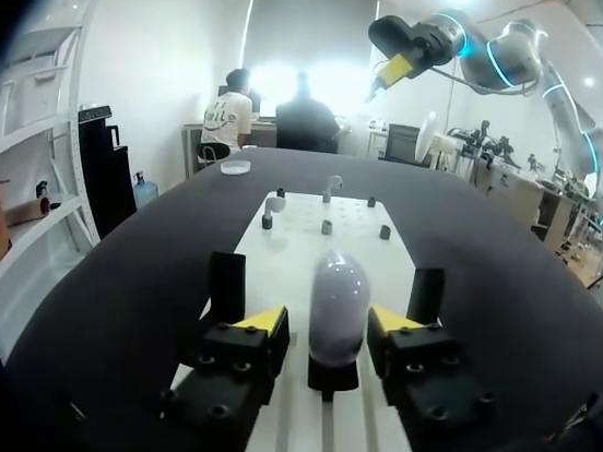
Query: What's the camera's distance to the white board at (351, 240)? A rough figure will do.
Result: About 22 cm
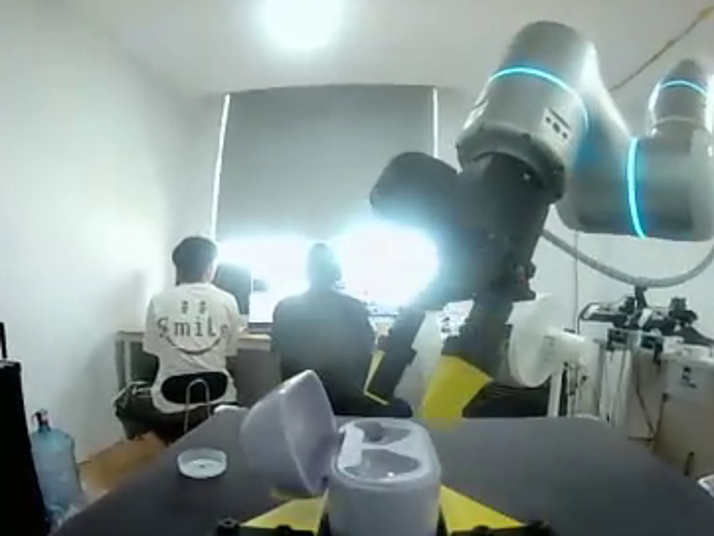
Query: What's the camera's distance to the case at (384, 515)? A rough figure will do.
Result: About 7 cm
